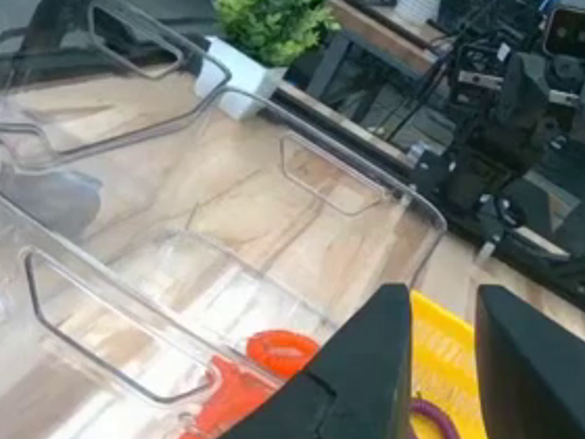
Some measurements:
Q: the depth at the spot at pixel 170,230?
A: I'd estimate 48.0 cm.
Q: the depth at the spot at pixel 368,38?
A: I'd estimate 203.2 cm.
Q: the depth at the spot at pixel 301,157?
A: I'd estimate 71.9 cm.
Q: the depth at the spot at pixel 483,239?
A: I'd estimate 73.3 cm.
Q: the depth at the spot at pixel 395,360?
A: I'd estimate 7.7 cm.
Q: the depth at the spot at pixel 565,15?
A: I'd estimate 55.3 cm.
